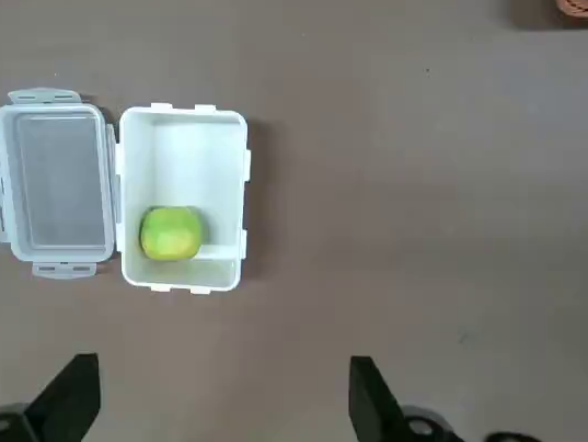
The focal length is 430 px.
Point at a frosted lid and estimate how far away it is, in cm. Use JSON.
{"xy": [61, 184], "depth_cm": 61.6}
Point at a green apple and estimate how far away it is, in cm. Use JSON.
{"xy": [171, 233], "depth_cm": 54.0}
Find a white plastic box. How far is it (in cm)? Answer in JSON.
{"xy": [184, 169], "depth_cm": 60.2}
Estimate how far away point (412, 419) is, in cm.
10.1
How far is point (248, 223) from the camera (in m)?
0.620
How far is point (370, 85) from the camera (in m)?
0.574
